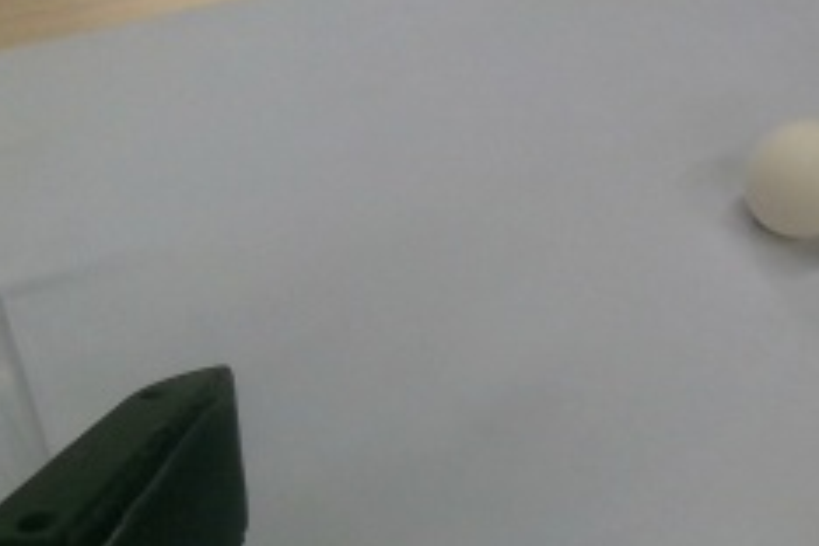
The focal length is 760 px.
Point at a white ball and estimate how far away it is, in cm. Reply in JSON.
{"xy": [803, 180], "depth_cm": 24.7}
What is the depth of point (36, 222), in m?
0.25
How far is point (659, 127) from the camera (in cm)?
30.1
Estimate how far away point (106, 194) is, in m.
0.26
